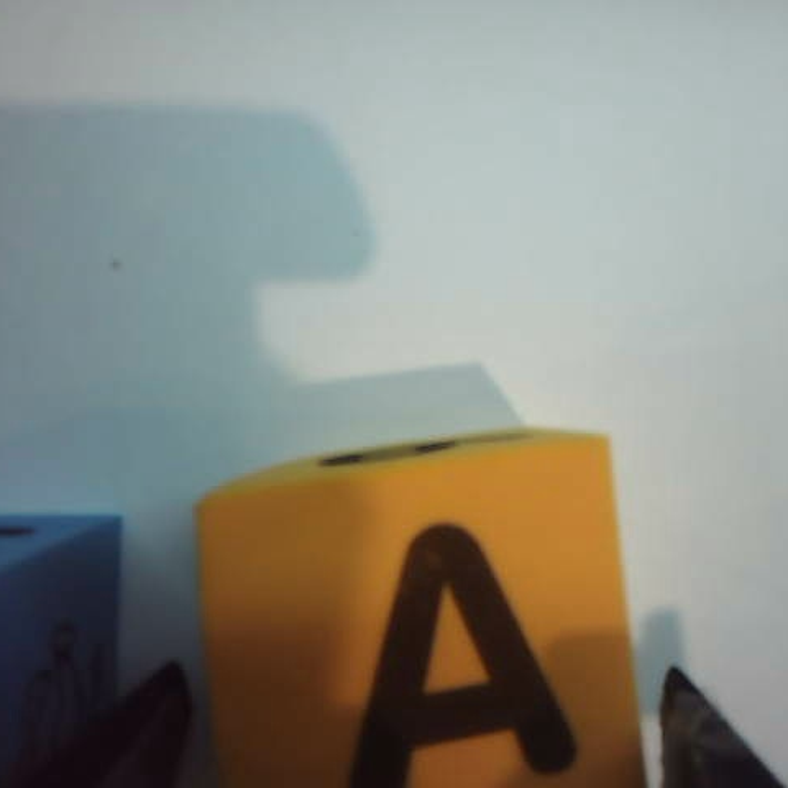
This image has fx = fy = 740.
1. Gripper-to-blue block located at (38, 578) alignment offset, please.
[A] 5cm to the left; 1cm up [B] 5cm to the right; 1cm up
A
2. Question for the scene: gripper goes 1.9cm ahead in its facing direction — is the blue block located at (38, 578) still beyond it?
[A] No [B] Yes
A
